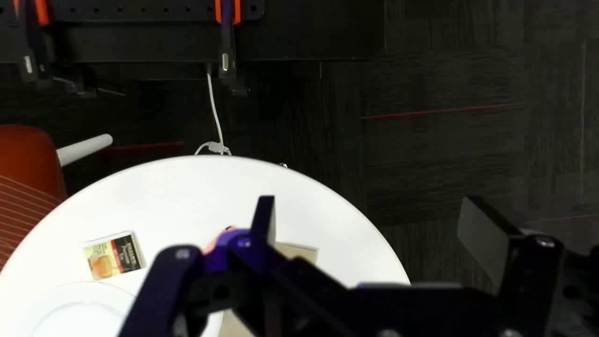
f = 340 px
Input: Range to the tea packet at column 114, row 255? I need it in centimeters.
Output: About 43.6cm.
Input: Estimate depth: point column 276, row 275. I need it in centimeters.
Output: About 9.1cm.
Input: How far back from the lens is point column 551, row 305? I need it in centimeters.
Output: About 8.1cm.
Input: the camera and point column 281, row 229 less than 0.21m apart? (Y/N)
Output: N.
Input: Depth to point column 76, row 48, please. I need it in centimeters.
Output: About 42.1cm.
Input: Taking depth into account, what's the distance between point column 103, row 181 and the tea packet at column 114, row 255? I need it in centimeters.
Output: About 9.6cm.
